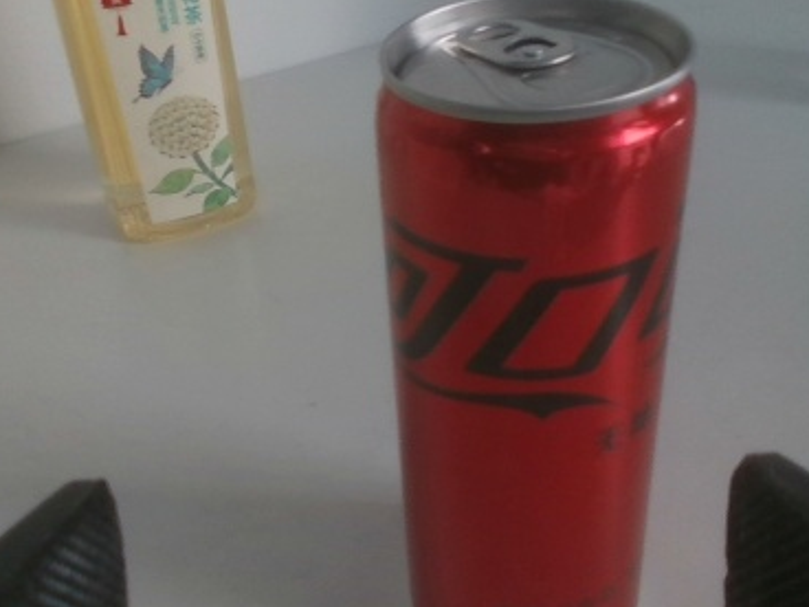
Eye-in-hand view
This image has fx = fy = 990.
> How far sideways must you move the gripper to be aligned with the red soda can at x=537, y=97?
Right 0.7 in
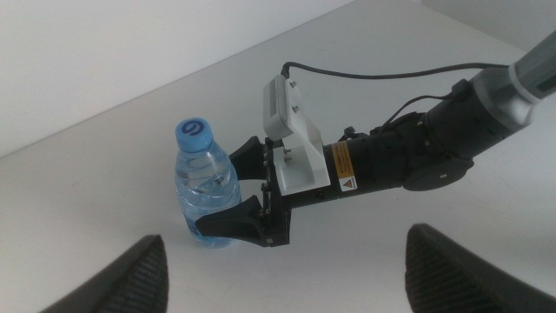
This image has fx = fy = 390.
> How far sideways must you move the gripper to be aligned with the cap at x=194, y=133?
Left 3.0 in
